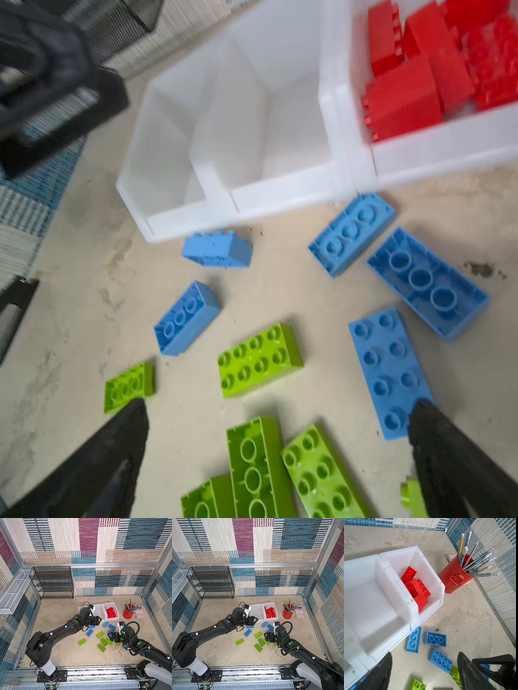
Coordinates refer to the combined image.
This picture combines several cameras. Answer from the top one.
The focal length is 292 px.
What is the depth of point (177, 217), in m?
0.297
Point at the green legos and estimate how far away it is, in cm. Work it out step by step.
Location: (254, 466)
Endpoints: (230, 470), (283, 466)
Size in the image = √((283 − 230)² + (470 − 466)²) = 53 px
Actual size ≈ 3.7 cm
Depth = focal length × actual size / size in the image = 292 × 3.7 / 53 = 20.4 cm
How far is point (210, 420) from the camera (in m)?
0.245
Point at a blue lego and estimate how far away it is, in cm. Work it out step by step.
Location: (385, 359)
Endpoints: (366, 383), (420, 365)
Size in the image = √((420 − 366)² + (383 − 365)²) = 57 px
Actual size ≈ 3.2 cm
Depth = focal length × actual size / size in the image = 292 × 3.2 / 57 = 16.4 cm
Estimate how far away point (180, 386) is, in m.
0.275
